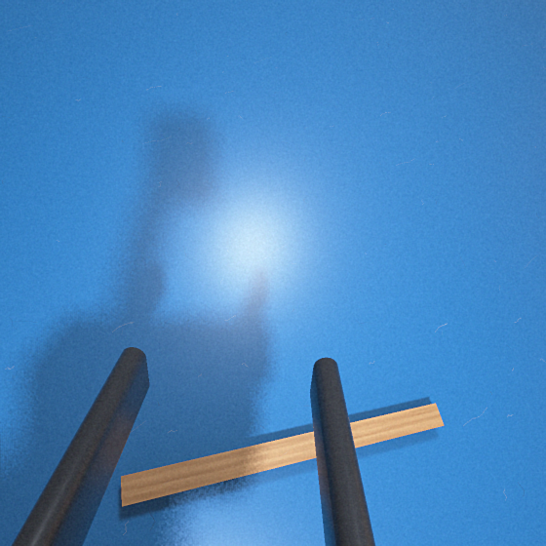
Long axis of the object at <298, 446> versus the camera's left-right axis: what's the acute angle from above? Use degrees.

12°.

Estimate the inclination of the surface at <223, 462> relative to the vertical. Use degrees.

90°.

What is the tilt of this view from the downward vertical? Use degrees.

28°.

